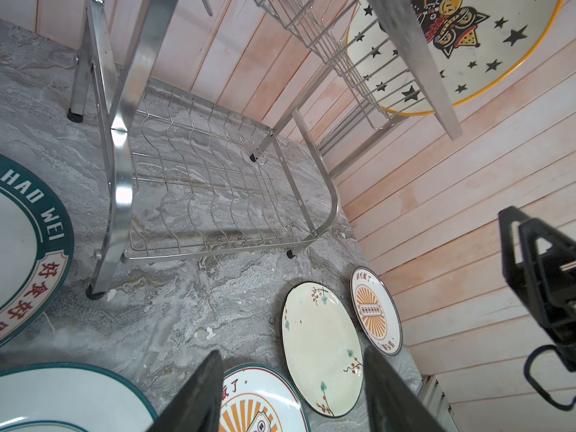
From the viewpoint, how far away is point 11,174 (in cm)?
23.9

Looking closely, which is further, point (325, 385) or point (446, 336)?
point (446, 336)

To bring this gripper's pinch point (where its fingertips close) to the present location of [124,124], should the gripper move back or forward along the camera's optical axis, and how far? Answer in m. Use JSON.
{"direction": "forward", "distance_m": 0.081}

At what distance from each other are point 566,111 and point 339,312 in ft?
2.050

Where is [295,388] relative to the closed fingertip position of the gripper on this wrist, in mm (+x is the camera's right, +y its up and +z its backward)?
(8, -176, -241)

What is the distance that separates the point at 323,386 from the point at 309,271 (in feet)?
0.616

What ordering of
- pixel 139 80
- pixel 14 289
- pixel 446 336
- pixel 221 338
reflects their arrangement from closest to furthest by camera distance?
1. pixel 139 80
2. pixel 14 289
3. pixel 221 338
4. pixel 446 336

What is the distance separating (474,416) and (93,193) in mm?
892

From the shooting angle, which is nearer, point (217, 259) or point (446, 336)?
point (217, 259)

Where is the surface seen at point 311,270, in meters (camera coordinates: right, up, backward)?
(0.050, -0.108, -0.503)

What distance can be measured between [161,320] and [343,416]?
0.995 ft

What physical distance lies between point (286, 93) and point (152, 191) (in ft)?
1.365

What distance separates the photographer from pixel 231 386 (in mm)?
280

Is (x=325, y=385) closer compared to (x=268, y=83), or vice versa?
(x=325, y=385)

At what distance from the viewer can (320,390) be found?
0.375m

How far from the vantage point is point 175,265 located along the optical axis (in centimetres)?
31.9

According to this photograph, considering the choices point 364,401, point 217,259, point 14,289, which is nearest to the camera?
point 14,289

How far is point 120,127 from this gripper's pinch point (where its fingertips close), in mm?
183

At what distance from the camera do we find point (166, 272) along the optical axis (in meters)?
0.307

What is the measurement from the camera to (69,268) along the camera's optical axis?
0.744 feet

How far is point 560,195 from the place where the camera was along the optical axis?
50.1cm

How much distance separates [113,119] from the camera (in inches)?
6.77

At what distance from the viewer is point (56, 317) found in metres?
0.224

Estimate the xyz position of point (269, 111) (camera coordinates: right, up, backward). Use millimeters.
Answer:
(-49, 255, -638)

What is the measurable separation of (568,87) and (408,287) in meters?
0.542

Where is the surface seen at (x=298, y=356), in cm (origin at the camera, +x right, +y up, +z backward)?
(1.7, -20.6, -37.2)

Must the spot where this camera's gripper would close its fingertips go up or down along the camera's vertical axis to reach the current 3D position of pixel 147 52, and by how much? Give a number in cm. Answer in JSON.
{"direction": "up", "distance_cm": 14.2}
